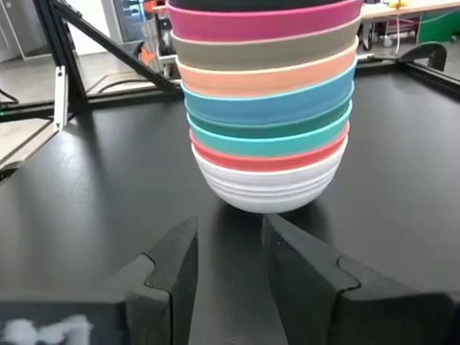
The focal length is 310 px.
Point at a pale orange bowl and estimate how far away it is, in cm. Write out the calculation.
Location: (259, 82)
Edge pixels: (184, 82), (353, 61)
Apparent size = √((353 − 184)² + (82 − 61)²) = 170 px
Physical size ≈ 13.2 cm
Distance = focal length × physical size ÷ apparent size = 310 × 13.2 ÷ 170 = 24.1 cm
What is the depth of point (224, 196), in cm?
30.4
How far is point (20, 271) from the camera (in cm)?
30.9
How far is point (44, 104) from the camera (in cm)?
80.3
